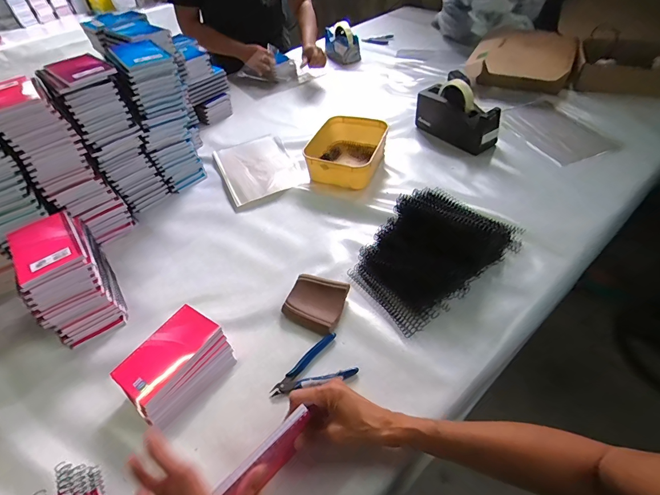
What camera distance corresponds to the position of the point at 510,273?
1.930ft

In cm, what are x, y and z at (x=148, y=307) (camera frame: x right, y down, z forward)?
(-31.5, 10.4, 59.9)

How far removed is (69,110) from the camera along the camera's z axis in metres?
0.601

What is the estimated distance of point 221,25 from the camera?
1329 millimetres

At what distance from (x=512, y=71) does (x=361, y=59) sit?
1.785 ft

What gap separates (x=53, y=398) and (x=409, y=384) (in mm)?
505

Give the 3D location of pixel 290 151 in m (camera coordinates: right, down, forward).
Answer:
(-0.104, -0.250, 0.901)

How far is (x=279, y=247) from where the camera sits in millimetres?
684

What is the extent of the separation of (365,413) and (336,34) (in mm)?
1347

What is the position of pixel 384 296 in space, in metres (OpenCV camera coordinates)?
(0.088, 0.080, 0.566)

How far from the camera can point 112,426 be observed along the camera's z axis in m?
0.477

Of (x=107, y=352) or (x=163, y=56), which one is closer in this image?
(x=107, y=352)

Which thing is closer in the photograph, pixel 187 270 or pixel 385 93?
pixel 187 270

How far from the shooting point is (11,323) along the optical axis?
1.955 feet

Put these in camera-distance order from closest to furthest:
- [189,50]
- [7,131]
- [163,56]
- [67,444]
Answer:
[67,444] < [7,131] < [163,56] < [189,50]

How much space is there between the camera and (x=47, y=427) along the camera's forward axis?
1.531ft

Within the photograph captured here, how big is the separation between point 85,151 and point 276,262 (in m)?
0.403

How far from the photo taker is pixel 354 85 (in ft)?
4.028

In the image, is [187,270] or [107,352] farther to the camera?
[187,270]

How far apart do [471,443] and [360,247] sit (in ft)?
1.161

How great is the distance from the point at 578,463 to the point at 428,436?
0.142m

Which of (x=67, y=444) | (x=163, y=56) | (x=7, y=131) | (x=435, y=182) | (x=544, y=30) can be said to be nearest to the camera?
(x=67, y=444)

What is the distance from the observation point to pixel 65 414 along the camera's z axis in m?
0.481
